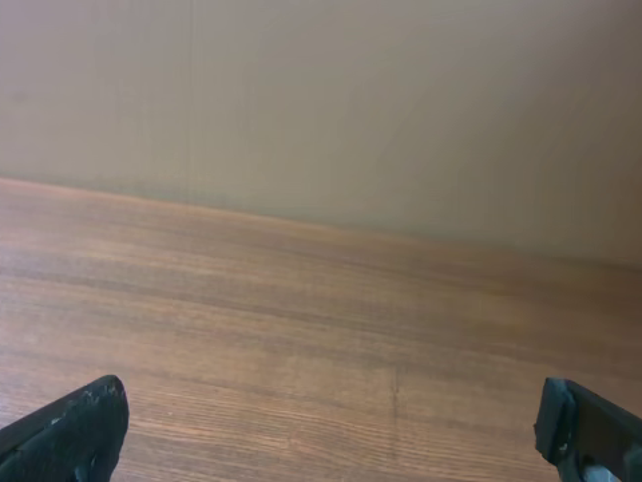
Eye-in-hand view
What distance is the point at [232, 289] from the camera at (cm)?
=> 45.6 cm.
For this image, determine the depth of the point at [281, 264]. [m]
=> 0.516 m.
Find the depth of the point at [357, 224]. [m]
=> 0.643 m.
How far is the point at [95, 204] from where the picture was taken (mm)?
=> 601 mm.
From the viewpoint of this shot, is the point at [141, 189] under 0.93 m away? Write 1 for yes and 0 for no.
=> 1
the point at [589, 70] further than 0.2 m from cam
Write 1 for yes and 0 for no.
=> 1
